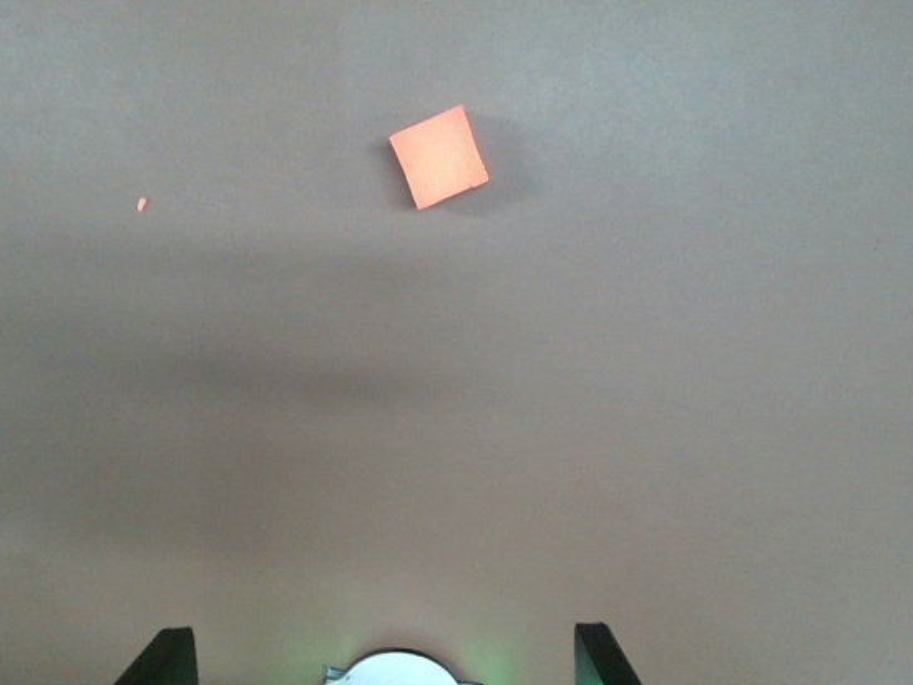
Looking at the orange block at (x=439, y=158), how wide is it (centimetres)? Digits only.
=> 6.3
